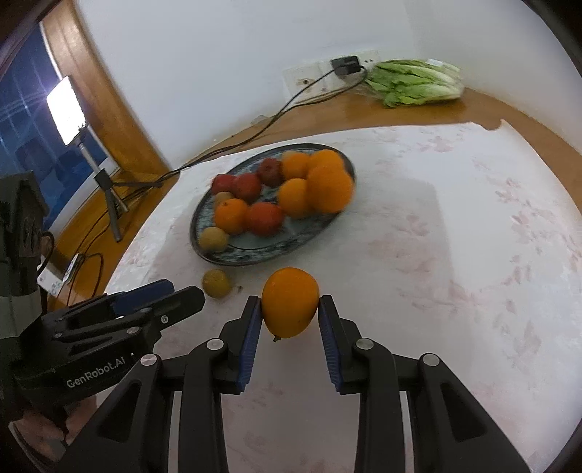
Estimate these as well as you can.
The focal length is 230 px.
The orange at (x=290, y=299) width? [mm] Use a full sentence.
A grasp on the orange at (x=290, y=299) requires a jaw opening of about 30 mm.
